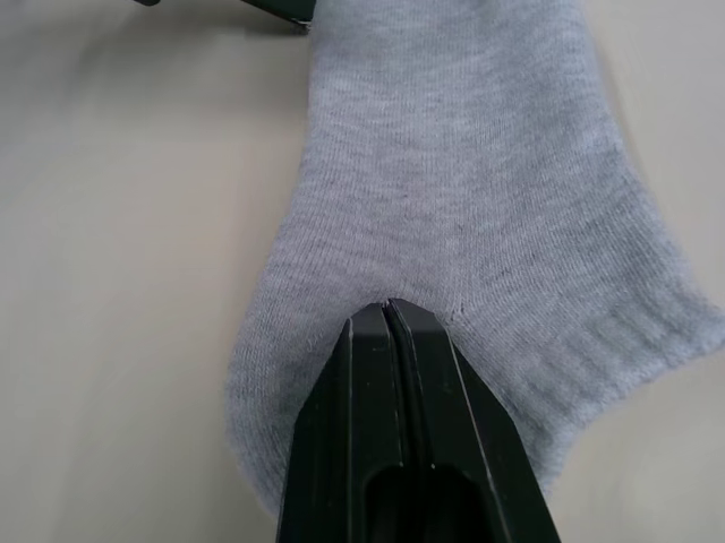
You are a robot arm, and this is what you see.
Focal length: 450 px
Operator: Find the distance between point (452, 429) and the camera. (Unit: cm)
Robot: Approximately 6.0 centimeters.
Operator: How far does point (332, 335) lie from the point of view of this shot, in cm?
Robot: Approximately 9.3 centimeters.
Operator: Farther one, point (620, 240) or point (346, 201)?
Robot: Point (346, 201).
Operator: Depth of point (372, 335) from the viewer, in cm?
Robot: Approximately 7.4 centimeters.
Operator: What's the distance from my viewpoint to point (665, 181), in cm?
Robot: Approximately 9.2 centimeters.
